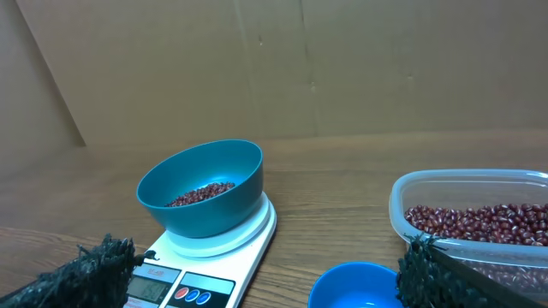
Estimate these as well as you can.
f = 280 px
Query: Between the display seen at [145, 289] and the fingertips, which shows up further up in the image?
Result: The fingertips.
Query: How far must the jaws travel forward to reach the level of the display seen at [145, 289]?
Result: Approx. 14.8 cm.
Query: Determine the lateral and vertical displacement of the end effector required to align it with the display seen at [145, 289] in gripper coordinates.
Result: 14.4 cm to the left, then 20.1 cm down.
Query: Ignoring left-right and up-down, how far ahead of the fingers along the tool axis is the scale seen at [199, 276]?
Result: Approx. 15.3 cm.
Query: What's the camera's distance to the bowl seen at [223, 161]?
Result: Approx. 44.6 cm.
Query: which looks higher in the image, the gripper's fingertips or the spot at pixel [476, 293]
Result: The gripper's fingertips.
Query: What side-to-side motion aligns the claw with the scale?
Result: 8.2 cm to the left.
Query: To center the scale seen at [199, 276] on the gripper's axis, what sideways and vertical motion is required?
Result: 8.2 cm to the left, then 18.5 cm down.
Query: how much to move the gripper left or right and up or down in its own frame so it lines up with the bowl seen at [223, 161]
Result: 7.8 cm to the left, then 12.6 cm down.
